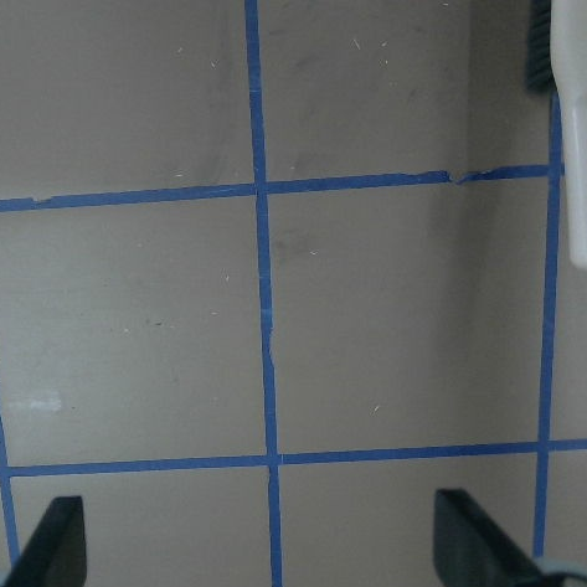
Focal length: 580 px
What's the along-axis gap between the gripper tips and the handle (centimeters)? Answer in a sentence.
The forward offset of the handle from the gripper's fingertips along the gripper's axis is 26cm.
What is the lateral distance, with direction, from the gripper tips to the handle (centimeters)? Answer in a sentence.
Measured sideways from the fingers, the position of the handle is 24cm right.
